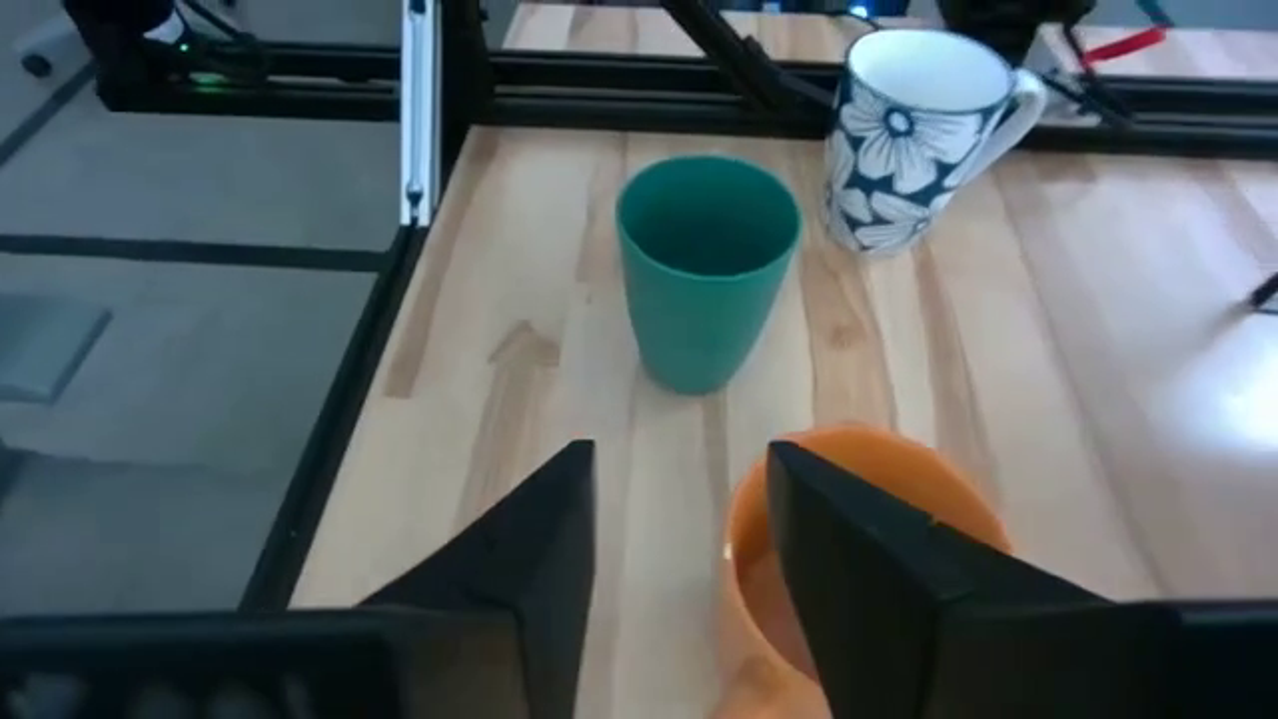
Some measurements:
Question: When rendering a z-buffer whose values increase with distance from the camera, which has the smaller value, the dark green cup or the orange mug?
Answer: the orange mug

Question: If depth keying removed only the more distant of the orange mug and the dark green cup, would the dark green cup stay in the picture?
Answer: no

